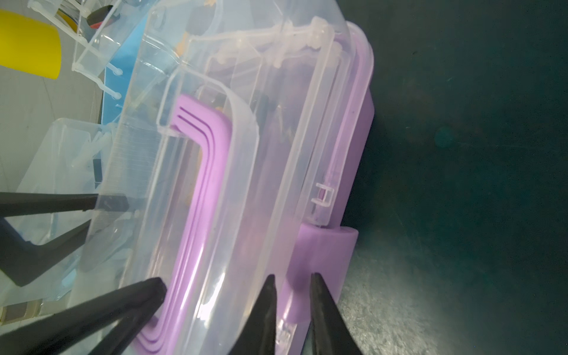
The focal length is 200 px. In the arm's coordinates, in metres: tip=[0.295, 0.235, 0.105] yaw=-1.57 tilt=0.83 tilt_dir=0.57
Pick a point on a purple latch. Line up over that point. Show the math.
Purple latch: at (325, 255)
Where the gripper would land: (295, 284)
Offset right in the picture ≈ 0.011 m
Offset up in the picture ≈ 0.012 m
Picture right, in the arm's axes = (cos(yaw), sin(yaw)) = (cos(-1.57), sin(-1.57)) = (0.001, -1.000)
Picture up, in the arm's axes = (-sin(yaw), cos(yaw)) = (1.000, 0.001)
Move = offset right × picture right + offset up × picture up = 0.011 × (0.001, -1.000) + 0.012 × (1.000, 0.001) = (0.012, -0.011) m
Target = tip + move = (0.295, 0.235) + (0.012, -0.011) = (0.307, 0.224) m
Length of the move = √(0.012² + (-0.011)²) = 0.016 m
Lined up to begin with (within 0.02 m)? 0.016 < 0.02, so yes
